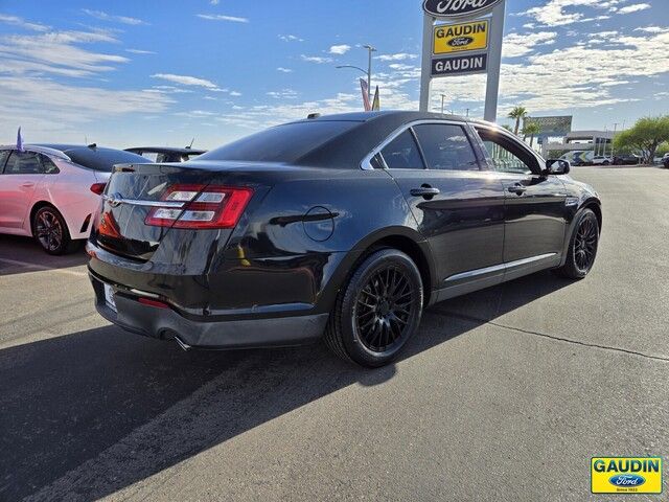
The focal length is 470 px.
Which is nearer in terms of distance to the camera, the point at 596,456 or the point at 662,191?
the point at 596,456

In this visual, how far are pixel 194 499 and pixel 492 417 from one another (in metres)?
1.54

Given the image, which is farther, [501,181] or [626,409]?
[501,181]

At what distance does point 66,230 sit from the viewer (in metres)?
6.30

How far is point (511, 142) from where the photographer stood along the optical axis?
4.41m

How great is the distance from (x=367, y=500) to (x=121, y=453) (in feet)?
3.88

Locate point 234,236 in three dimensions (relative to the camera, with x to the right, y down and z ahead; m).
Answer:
(-0.50, -0.07, 2.37)

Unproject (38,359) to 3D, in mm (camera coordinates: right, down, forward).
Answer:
(-2032, 742, 3225)

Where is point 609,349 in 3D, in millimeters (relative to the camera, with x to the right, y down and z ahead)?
(1954, 701, 3336)

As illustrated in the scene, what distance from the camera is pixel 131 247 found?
2.64 m

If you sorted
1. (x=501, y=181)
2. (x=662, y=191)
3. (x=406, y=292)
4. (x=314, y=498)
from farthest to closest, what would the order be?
(x=662, y=191) → (x=501, y=181) → (x=406, y=292) → (x=314, y=498)

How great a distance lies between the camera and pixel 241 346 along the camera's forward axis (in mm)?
2543

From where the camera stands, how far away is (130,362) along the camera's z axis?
10.4ft

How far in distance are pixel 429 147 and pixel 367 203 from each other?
37.5 inches

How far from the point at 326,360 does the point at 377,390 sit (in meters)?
0.52

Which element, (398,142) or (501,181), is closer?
(398,142)

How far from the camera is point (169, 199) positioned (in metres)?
2.46

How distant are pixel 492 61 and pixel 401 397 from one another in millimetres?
14572

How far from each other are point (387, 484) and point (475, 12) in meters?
15.8

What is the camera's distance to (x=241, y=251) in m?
2.40

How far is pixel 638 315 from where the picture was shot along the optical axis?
4.01m

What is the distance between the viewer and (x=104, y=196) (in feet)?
9.95

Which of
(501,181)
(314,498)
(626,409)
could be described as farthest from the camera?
(501,181)
